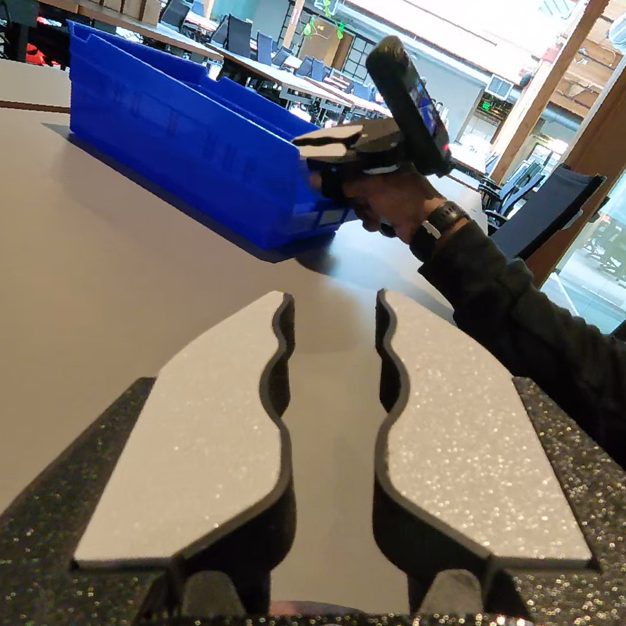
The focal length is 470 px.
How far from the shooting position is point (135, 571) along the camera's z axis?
61 millimetres

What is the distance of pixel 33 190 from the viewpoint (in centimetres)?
38.0

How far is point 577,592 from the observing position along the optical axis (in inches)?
2.22

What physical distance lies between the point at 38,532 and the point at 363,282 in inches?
17.96

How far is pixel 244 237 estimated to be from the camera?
0.47 meters

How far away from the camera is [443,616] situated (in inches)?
2.08

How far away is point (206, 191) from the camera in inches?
18.68

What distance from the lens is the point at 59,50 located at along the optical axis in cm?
256.7

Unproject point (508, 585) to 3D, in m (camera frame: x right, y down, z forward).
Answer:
(0.026, 0.036, 0.059)

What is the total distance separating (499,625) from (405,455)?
0.097 ft

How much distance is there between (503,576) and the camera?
0.195ft

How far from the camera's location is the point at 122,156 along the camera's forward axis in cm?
51.1

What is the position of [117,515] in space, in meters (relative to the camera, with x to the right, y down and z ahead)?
(-0.028, 0.030, 0.068)

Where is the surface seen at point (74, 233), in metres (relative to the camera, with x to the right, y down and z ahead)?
(-0.169, -0.056, 0.348)
